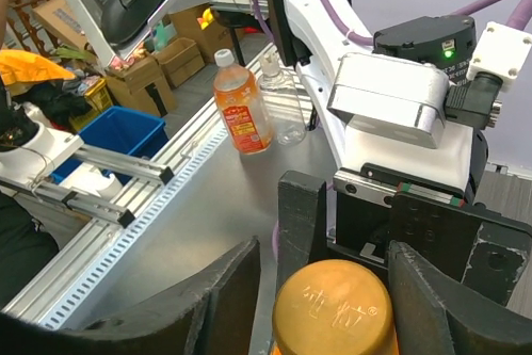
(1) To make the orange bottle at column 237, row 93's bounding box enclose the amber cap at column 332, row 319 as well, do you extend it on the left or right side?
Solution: Right
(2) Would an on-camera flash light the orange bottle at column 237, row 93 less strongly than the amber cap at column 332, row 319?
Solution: Yes
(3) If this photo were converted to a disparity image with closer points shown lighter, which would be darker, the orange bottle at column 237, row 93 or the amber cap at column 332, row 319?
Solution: The orange bottle
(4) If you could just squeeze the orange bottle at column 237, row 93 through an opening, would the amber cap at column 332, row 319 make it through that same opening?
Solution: Yes
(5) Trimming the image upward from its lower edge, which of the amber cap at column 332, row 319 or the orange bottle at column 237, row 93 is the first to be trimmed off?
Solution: The amber cap
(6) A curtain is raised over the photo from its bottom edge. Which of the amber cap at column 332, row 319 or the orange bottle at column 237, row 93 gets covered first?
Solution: The amber cap
